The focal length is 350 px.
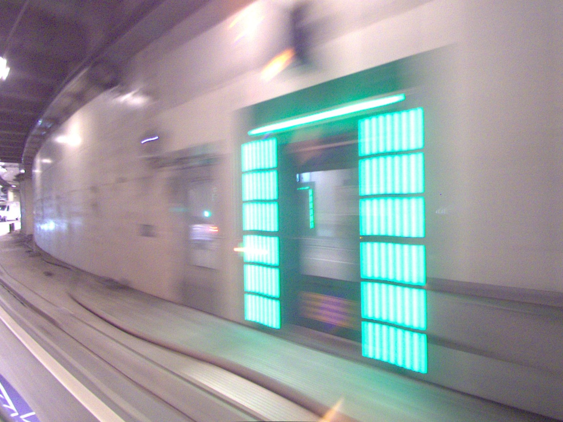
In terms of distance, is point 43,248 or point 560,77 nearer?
point 560,77

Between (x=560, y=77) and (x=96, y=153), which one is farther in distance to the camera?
(x=96, y=153)

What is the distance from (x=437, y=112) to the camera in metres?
2.75

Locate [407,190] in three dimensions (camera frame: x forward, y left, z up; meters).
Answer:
(2.93, -1.05, 0.16)

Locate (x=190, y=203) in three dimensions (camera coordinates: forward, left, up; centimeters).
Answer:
(504, 131, 11)

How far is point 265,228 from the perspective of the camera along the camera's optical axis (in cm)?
403

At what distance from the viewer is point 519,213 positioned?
2.42m

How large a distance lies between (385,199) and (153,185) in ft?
13.6

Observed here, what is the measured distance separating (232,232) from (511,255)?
2.99 m

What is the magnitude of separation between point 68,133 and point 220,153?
7394 mm

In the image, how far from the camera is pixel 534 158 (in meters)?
2.35

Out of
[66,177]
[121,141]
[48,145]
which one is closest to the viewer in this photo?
[121,141]

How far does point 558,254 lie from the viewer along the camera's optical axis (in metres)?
2.28

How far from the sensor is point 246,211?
169 inches

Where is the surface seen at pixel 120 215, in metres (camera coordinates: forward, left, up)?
(6.93, 3.19, -0.08)

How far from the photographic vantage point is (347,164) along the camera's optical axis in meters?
3.71

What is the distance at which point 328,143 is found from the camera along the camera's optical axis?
3788 mm

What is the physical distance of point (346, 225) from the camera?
3.75 meters

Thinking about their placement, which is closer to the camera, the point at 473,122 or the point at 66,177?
the point at 473,122

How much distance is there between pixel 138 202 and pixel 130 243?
0.86 meters

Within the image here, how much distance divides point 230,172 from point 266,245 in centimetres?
108

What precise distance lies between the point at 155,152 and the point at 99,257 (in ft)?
12.7

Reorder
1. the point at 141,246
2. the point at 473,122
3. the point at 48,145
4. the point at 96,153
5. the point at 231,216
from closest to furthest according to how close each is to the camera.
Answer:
1. the point at 473,122
2. the point at 231,216
3. the point at 141,246
4. the point at 96,153
5. the point at 48,145
